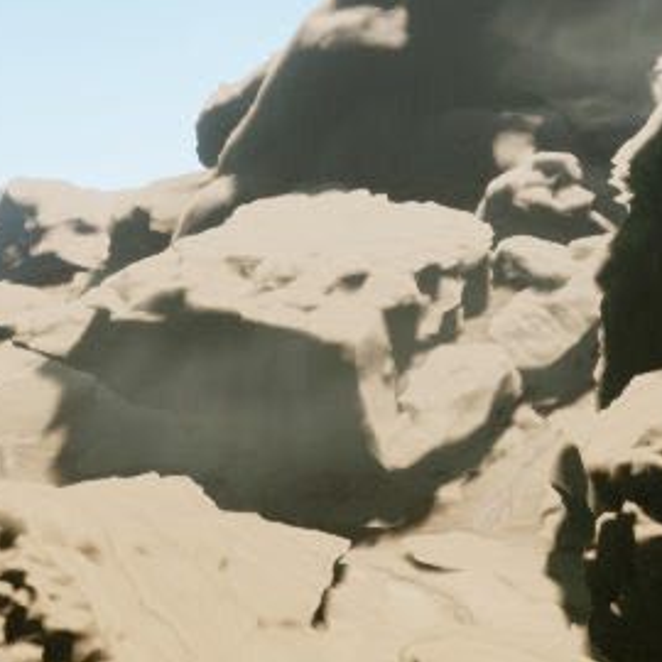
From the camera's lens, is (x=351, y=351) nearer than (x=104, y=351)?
Yes

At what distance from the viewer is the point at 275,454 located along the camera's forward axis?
49.8 metres

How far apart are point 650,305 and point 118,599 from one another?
21.0 meters

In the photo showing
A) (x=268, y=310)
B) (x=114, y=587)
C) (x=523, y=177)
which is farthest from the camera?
(x=523, y=177)

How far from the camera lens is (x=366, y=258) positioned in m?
53.9

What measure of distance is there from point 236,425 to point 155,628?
32849 mm

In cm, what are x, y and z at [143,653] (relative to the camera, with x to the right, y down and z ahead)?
(-526, 882, 2228)

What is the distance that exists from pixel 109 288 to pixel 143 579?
36773 millimetres

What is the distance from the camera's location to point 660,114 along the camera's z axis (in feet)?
94.4

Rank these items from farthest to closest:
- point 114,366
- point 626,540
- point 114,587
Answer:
point 114,366 → point 114,587 → point 626,540

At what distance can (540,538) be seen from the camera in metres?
39.8

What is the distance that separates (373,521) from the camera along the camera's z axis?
4335cm

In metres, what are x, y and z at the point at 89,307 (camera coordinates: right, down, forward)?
(-17.78, -1.92, 56.68)

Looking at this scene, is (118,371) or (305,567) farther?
(118,371)

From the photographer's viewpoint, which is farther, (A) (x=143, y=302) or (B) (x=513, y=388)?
(A) (x=143, y=302)

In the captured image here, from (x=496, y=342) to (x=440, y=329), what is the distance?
12.6 ft

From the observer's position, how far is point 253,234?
202ft

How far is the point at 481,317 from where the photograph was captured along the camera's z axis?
54.6 meters

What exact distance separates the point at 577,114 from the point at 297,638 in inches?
2593

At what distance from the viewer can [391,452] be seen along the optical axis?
45.0 m

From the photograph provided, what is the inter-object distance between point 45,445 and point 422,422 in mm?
44836

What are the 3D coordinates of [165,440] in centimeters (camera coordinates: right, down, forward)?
(-1377, 870, 6489)

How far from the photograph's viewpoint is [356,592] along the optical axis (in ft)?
114
